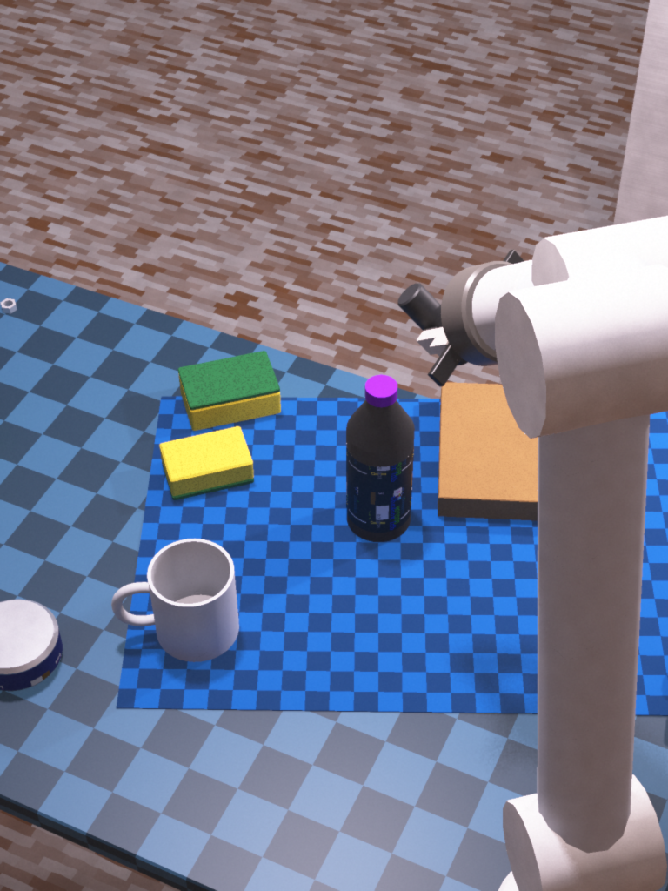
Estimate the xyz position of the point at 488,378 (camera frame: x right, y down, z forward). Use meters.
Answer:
(0.283, -0.124, 2.699)

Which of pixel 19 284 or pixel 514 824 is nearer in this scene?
pixel 514 824

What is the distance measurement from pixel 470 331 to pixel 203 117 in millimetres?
2312

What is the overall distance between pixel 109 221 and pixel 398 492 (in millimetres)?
1766

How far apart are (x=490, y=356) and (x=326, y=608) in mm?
395

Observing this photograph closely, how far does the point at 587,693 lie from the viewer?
3.129 ft

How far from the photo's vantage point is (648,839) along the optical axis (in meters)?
1.040

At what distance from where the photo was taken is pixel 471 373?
2707mm

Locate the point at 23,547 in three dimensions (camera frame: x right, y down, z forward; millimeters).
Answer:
(-309, 102, 1468)

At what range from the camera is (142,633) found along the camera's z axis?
1.392 metres

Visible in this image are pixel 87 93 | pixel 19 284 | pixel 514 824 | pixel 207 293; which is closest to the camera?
pixel 514 824

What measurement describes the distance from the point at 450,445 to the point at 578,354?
70.9 cm

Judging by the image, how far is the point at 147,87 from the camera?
336.9cm

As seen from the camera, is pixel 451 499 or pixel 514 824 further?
pixel 451 499

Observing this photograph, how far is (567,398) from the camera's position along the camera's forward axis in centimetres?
81.6

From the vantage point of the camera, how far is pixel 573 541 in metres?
0.893

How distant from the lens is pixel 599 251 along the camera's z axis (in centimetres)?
97.6
